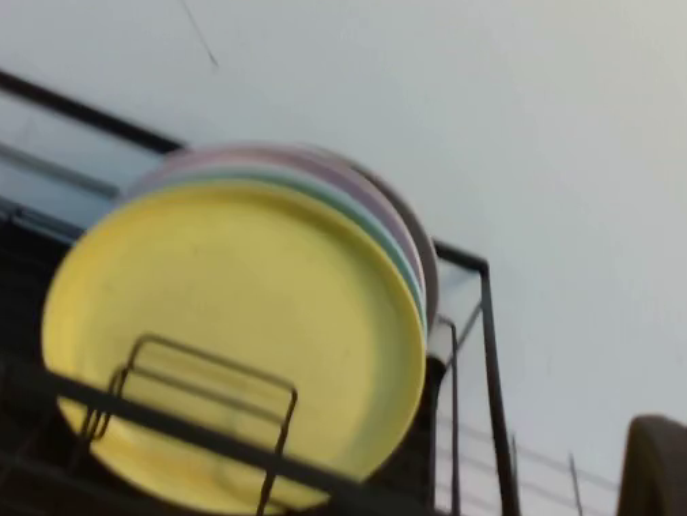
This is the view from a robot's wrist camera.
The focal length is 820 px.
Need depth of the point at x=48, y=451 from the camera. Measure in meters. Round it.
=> 0.38 meters
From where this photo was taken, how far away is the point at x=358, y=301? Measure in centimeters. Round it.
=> 34 centimeters
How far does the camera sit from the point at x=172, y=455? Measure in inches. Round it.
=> 14 inches
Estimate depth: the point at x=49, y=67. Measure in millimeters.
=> 516 millimeters
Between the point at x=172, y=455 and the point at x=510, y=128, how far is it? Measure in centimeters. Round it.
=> 27 centimeters
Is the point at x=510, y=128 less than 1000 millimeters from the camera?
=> yes
